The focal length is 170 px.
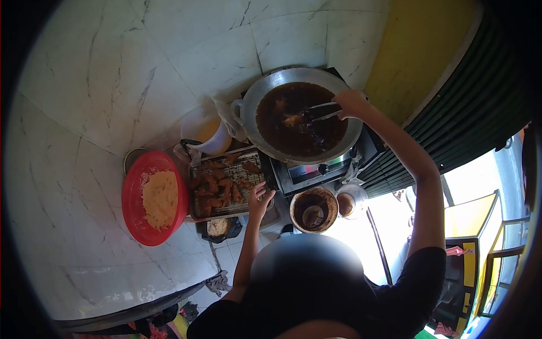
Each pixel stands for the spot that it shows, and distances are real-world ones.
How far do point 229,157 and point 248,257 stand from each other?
467mm

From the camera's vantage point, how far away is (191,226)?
49.39 inches

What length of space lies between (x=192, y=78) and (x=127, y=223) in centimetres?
75.0

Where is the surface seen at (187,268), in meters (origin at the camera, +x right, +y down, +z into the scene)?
(-0.580, 0.713, 0.968)

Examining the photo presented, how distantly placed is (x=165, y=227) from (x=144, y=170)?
0.320 m

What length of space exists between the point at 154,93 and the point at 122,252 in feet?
2.410

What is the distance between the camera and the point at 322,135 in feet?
1.896

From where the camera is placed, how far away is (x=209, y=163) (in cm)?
76.3

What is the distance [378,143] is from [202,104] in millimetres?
732

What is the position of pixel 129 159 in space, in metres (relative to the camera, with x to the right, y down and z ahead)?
(-0.795, -0.041, 0.746)

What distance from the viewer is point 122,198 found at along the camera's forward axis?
65.5cm

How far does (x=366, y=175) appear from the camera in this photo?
1.079 meters

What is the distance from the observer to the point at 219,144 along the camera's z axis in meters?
0.738

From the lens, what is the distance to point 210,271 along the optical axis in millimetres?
1179

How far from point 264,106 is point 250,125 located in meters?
0.115

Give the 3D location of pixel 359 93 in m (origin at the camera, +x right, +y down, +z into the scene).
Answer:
(0.216, -0.177, 0.354)

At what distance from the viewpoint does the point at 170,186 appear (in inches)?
31.84

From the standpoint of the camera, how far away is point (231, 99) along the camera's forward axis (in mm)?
730
